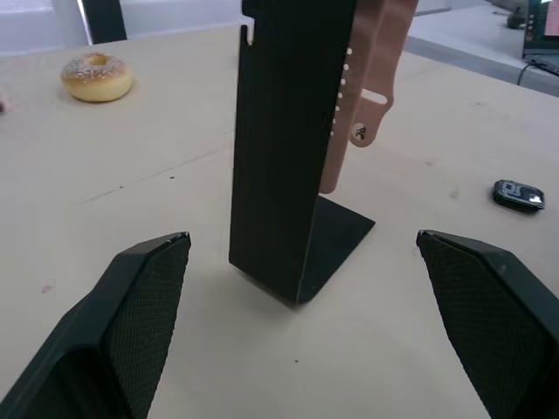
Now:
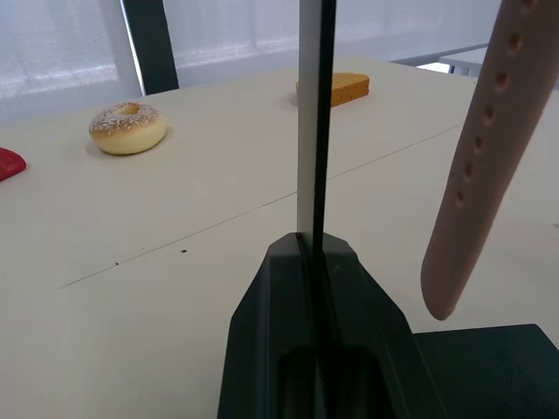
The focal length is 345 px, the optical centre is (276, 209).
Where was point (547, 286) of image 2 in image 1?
[416, 198]
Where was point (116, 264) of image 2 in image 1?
[120, 187]
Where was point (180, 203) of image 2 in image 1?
[161, 144]
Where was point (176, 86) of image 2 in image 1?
[125, 37]
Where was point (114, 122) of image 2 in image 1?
[88, 72]
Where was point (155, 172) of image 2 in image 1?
[131, 118]
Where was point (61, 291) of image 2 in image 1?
[83, 205]
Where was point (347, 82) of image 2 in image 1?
hidden
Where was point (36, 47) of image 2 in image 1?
out of view
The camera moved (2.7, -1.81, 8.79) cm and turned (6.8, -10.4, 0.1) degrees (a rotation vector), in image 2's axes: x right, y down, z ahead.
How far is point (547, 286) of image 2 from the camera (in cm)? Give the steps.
Match in image 1: (416, 198)
Lens distortion: too large to triangulate
Depth by eye ≈ 18.7 cm
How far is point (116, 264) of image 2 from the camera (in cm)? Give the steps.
Match in image 1: (120, 187)
Lens distortion: small
Without the rotation = (120, 187) rotated by (-6.8, 10.4, -0.1) degrees = (191, 228)
Shift in x = 191 − 116 = 75 px
Pixels from centre = 191 − 276 = -85 px
Depth = (focal length × move right − pixels from centre × move ahead) ÷ shift = (345 × 2.7 − (-85) × 8.79) ÷ 75 = (931.5 − (-747.15)) ÷ 75 = 1678.65 ÷ 75 = 22.4 cm
